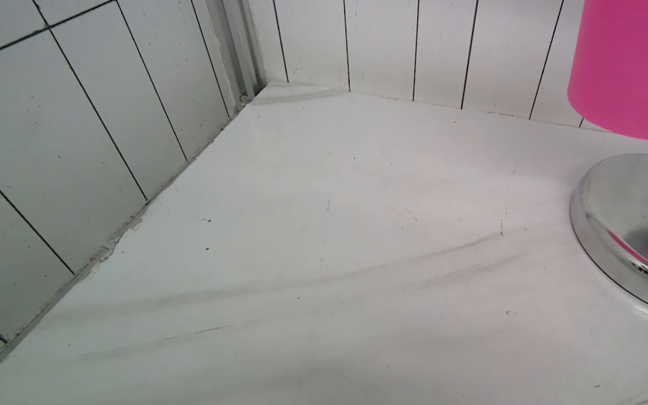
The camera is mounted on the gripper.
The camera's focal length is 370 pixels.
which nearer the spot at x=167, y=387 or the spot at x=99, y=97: spot at x=167, y=387
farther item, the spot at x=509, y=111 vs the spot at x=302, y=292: spot at x=509, y=111
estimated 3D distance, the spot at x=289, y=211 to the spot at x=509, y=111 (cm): 25
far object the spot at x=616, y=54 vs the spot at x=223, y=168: spot at x=223, y=168
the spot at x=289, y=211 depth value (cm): 28
